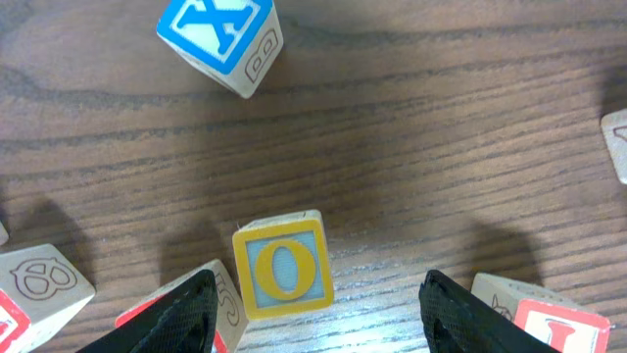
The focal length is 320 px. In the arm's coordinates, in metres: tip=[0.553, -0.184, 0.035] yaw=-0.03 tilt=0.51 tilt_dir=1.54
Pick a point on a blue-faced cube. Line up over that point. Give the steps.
Blue-faced cube: pixel (279, 244)
Going straight down, the gripper lands at: (312, 283)
Gap right in the picture ≈ -0.010 m
Gap up in the picture ≈ 0.013 m
Picture right, in the arm's axes = (cos(yaw), sin(yaw)) = (cos(-0.03), sin(-0.03)) = (1.000, -0.030)
Picture up, in the arm's axes = (-sin(yaw), cos(yaw)) = (0.030, 1.000)
Move = gap right * picture right + gap up * picture up = -0.010 * (1.000, -0.030) + 0.013 * (0.030, 1.000) = (-0.010, 0.013) m
Target = tip + move = (0.553, -0.184) + (-0.010, 0.013) = (0.543, -0.171) m
Length of the move = sqrt((-0.010)^2 + 0.013^2) = 0.016 m
Lined up already (within 0.02 m)? 0.016 < 0.02, so yes
